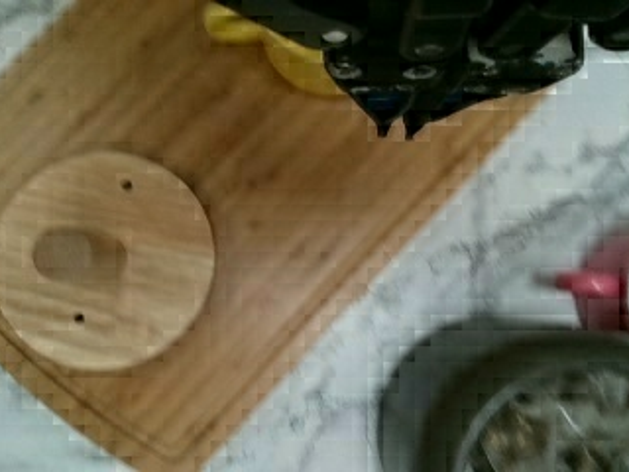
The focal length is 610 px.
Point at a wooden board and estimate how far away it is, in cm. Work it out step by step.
Location: (319, 195)
Edge pixels: (51, 31), (347, 305)
Size in pixels = sqrt((347 - 51)^2 + (305 - 31)^2) = 403 px
Actual size: about 28.3 cm
Distance from the camera = focal length * actual size / size in pixels = 610 * 28.3 / 403 = 42.8 cm
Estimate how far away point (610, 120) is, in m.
0.432
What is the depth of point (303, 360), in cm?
41.8
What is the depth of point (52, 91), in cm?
42.6
